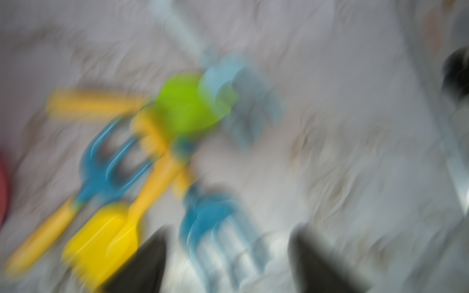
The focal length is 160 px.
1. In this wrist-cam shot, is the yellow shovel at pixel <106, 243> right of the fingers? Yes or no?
No
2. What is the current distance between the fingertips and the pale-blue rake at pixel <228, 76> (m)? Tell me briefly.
0.165 m away.
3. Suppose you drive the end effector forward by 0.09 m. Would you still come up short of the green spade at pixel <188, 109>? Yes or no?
Yes
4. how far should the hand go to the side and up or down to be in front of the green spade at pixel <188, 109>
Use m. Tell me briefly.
The offset is 0.055 m to the left and 0.033 m up.
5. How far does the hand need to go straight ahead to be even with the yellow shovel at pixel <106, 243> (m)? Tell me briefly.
The yellow shovel at pixel <106, 243> is 0.069 m ahead.
